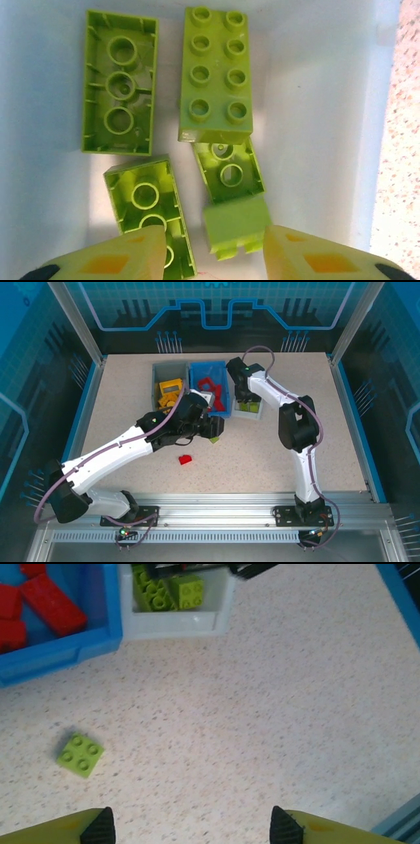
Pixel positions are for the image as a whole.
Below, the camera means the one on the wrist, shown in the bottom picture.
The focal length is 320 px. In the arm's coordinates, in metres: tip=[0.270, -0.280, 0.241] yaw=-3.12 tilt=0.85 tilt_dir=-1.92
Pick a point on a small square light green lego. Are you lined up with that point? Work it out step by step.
Small square light green lego: at (81, 756)
Where the gripper would land, going straight down: (102, 814)
Offset right in the image ≈ -0.025 m
Offset up in the image ≈ 0.050 m
Image right, in the arm's axes = (cos(yaw), sin(yaw)) = (cos(-3.12), sin(-3.12)) = (-1.000, -0.022)
Image up, in the arm's axes = (-sin(yaw), cos(yaw)) = (0.022, -1.000)
Move = offset right × image right + offset up × image up = -0.025 × (-1.000, -0.022) + 0.050 × (0.022, -1.000) = (0.026, -0.049) m
Goal = tip + move = (0.270, -0.280) + (0.026, -0.049) = (0.296, -0.329) m
Distance to move = √(0.026² + (-0.049)²) = 0.055 m
Lined up (within 0.02 m)? 0.055 ≥ 0.02, so no
